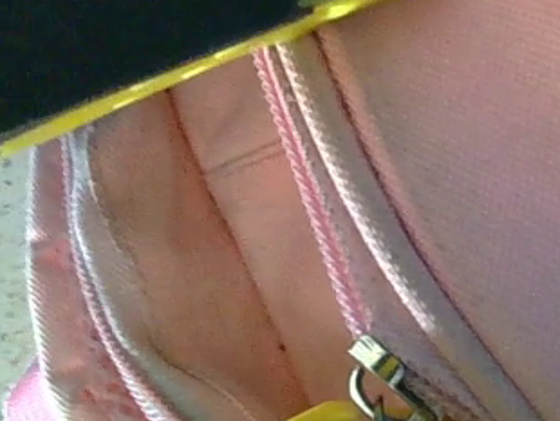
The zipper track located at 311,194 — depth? 8.6 cm
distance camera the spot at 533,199 7.2 cm
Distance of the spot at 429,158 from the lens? 7.9 cm
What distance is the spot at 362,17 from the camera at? 8.2 cm
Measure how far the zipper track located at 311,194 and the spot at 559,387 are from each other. 3.6 cm
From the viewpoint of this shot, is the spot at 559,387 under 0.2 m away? Yes
